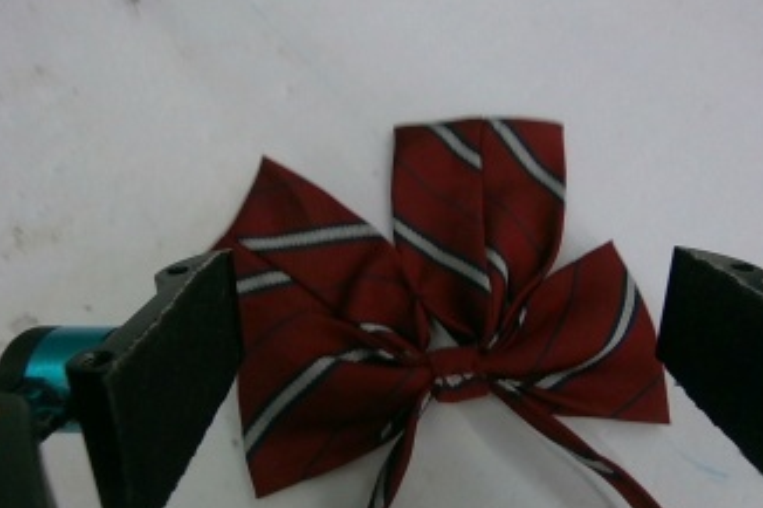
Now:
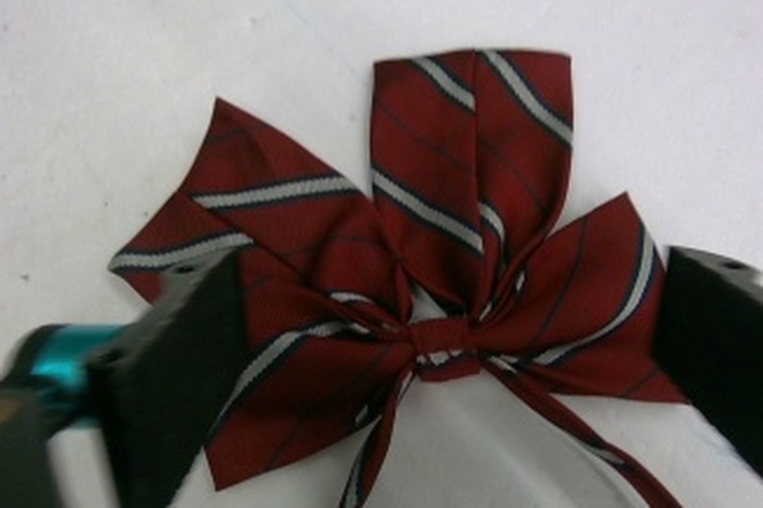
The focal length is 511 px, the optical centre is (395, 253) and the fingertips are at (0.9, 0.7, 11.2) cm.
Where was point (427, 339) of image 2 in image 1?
[443, 364]
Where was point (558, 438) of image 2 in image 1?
[555, 454]
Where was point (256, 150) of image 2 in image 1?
[294, 201]
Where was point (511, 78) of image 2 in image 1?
[512, 142]
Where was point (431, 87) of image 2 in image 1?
[444, 149]
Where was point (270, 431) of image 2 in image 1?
[305, 445]
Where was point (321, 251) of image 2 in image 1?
[350, 288]
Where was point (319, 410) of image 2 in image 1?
[348, 427]
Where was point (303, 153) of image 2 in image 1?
[334, 204]
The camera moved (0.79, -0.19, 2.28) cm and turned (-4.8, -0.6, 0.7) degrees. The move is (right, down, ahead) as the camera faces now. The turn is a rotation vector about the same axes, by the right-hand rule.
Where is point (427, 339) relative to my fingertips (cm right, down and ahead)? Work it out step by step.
In image 1: (443, 364)
Lens distortion: small
With the camera's turn undone = (443, 364) rotated by (4.8, 0.6, -0.7) degrees = (449, 319)
Shift in x = 449 - 427 = 22 px
Pixels from centre = 449 - 395 = 54 px
Depth = (focal length * move right - pixels from centre * move ahead) / shift = (511 * 0.79 - 54 * 2.28) / 22 = (403.69 - 123.12) / 22 = 280.57 / 22 = 12.8 cm
Right of the camera = (x - centre x) * depth / focal length = (427 - 395) * 12.8 / 511 = 0.8 cm
Down from the camera = (y - centre y) * depth / focal length = (339 - 253) * 12.8 / 511 = 2.2 cm
Offset = (right, down, depth) - fingertips = (0.8, 2.2, 12.8) - (0.9, 0.7, 11.2) = (-0.1, 1.5, 1.6) cm
Between the fingers? no
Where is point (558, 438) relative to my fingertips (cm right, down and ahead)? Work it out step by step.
In image 1: (555, 454)
Lens distortion: small
With the camera's turn undone = (555, 454) rotated by (4.8, 0.6, -0.7) degrees = (558, 405)
Shift in y = 405 - 438 = -33 px
Pixels from centre = 405 - 253 = 152 px
Depth = (focal length * move down - pixels from centre * move ahead) / shift = (511 * (-0.19) - 152 * 2.28) / (-33) = (-97.09 - 346.56) / (-33) = -443.65 / (-33) = 13.4 cm
Right of the camera = (x - centre x) * depth / focal length = (558 - 395) * 13.4 / 511 = 4.3 cm
Down from the camera = (y - centre y) * depth / focal length = (438 - 253) * 13.4 / 511 = 4.9 cm
Offset = (right, down, depth) - fingertips = (4.3, 4.9, 13.4) - (0.9, 0.7, 11.2) = (3.4, 4.2, 2.2) cm
Between the fingers? no
